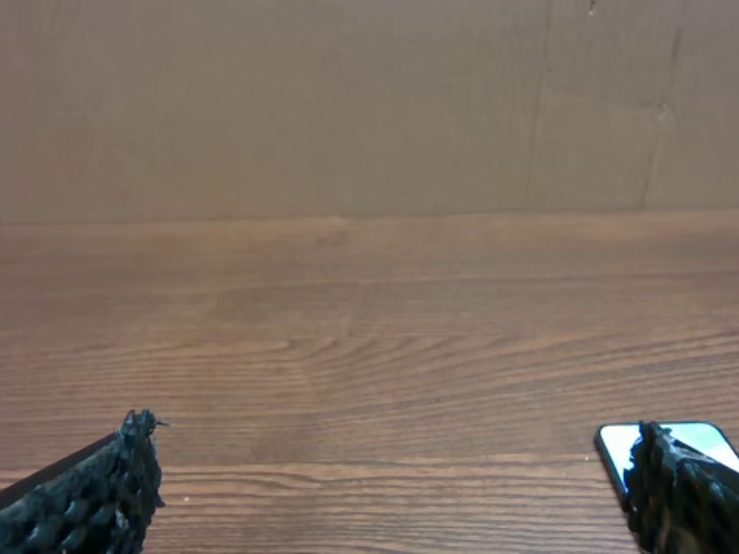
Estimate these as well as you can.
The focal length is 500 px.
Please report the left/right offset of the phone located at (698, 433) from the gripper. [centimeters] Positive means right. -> 18.2
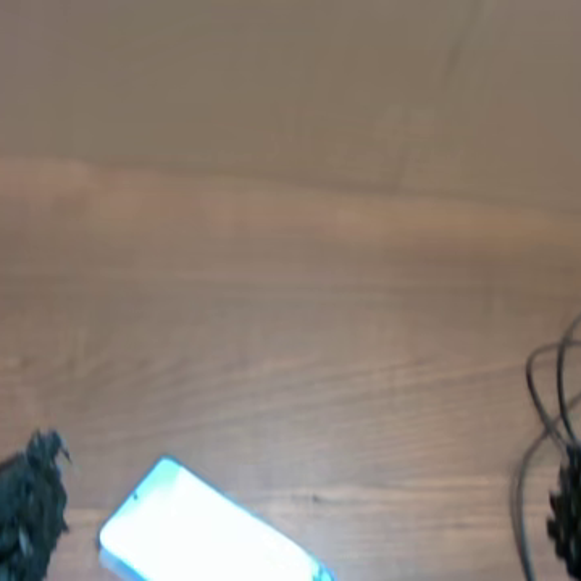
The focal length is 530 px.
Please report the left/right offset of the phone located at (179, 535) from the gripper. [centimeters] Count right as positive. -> -9.6
